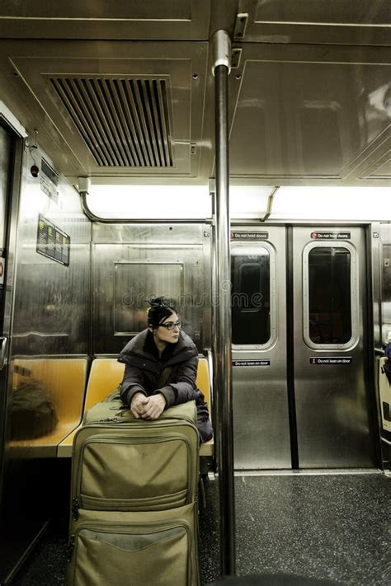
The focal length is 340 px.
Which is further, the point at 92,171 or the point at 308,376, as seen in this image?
the point at 308,376

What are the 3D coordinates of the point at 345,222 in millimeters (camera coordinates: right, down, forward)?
(1544, -723, 3555)

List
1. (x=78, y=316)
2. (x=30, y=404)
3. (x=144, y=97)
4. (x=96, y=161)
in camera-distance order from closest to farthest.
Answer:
(x=144, y=97), (x=30, y=404), (x=96, y=161), (x=78, y=316)

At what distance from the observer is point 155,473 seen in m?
1.62

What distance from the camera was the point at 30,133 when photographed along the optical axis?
2.17m

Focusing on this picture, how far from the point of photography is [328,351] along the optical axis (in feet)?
11.8

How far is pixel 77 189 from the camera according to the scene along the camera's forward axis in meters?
3.06

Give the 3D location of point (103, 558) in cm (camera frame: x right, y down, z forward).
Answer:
(-40, 114, 148)

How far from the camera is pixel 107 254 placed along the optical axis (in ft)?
11.1

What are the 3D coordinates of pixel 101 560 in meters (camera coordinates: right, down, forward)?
(-0.40, 1.15, 1.48)

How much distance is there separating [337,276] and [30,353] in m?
2.99

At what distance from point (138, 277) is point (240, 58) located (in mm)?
2169

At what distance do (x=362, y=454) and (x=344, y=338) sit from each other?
1187 mm

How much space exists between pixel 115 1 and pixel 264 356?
120 inches

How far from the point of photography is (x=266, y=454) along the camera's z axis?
3.47 metres

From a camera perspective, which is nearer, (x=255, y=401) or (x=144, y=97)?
(x=144, y=97)

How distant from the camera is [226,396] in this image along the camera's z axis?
1.23 meters

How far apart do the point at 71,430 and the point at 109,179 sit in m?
2.09

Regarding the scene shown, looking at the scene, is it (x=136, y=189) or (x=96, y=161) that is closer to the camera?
(x=96, y=161)

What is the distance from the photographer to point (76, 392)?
2969 mm

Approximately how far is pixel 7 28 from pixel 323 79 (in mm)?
1454

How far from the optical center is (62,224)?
8.86ft

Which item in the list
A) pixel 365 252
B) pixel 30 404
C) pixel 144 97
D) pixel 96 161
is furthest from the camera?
pixel 365 252
